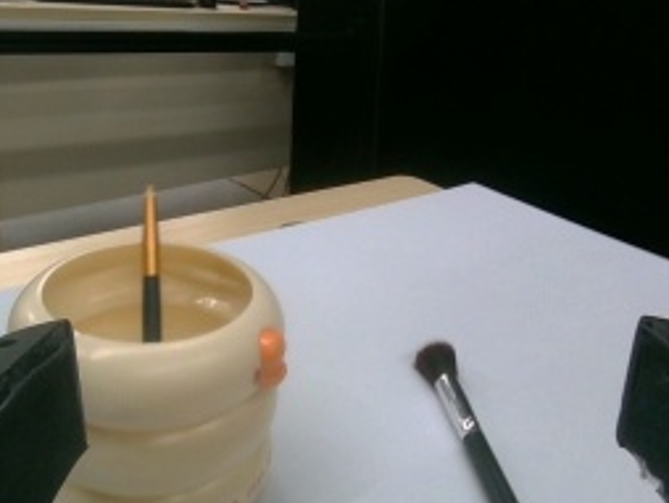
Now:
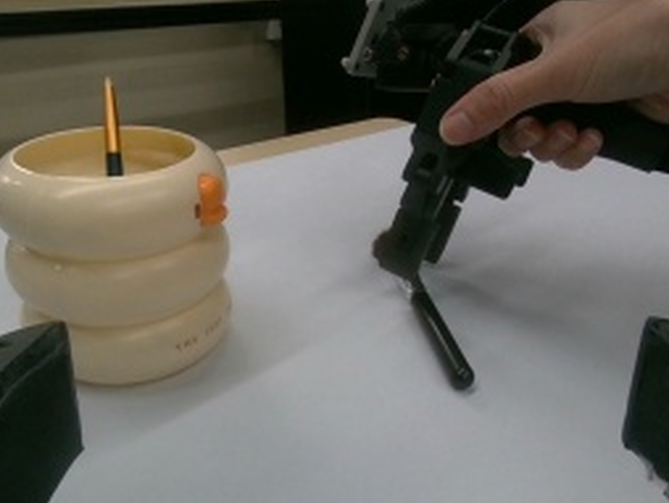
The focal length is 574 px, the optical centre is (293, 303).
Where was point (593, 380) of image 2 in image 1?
out of view
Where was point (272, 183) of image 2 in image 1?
[298, 260]
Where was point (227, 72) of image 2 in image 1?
[234, 96]
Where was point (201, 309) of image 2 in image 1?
[244, 467]
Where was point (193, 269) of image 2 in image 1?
[242, 432]
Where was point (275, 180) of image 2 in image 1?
[301, 256]
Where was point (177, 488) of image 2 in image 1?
out of view
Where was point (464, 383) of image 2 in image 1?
out of view
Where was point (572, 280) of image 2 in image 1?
hidden
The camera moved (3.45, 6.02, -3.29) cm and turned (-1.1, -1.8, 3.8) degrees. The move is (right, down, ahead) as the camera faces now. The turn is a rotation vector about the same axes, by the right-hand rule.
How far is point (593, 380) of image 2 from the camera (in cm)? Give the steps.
In image 1: out of view, so can't triangulate
Depth ≈ 28.0 cm
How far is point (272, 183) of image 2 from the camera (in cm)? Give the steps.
In image 1: (298, 260)
Lens distortion: small
Corrected for the turn = (298, 260) rotated by (1.1, 1.8, -3.8) degrees = (313, 248)
Disparity in y = 248 − 183 = 65 px
Pixels from centre = 248 − 303 = -55 px
Depth = (focal length × move down − pixels from centre × move ahead) ÷ disparity = (574 × 6.02 − (-55) × (-3.29)) ÷ 65 = (3455.48 − 180.95) ÷ 65 = 3274.53 ÷ 65 = 50.4 cm
